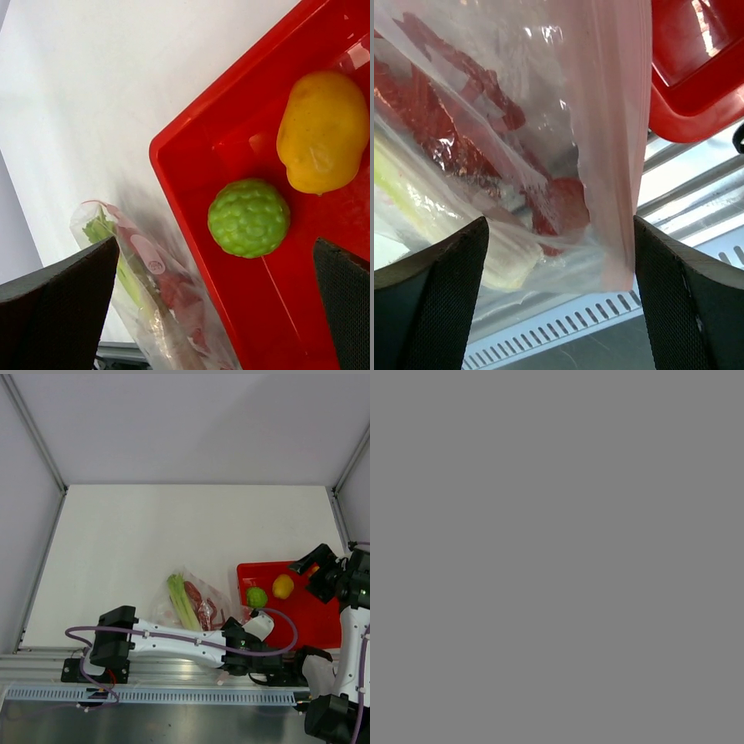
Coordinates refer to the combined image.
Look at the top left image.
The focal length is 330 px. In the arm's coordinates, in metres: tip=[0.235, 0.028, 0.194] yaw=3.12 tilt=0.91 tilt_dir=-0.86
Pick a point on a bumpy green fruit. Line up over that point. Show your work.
Bumpy green fruit: at (248, 216)
Going straight down, the gripper lands at: (337, 188)
Error right in the image ≈ -0.069 m
Error up in the image ≈ -0.032 m
Image right, in the arm's axes = (cos(yaw), sin(yaw)) = (cos(3.12), sin(3.12)) = (-1.000, 0.022)
Image up, in the arm's axes = (-sin(yaw), cos(yaw)) = (-0.022, -1.000)
Move = error right × image right + error up × image up = -0.069 × (-1.000, 0.022) + (-0.032) × (-0.022, -1.000) = (0.070, 0.030) m
New position = tip + move = (0.235, 0.028) + (0.070, 0.030) = (0.305, 0.058) m
Length of the move = √(0.070² + 0.030²) = 0.076 m
Lined up before the move (within 0.02 m)? 0.076 ≥ 0.02, so no
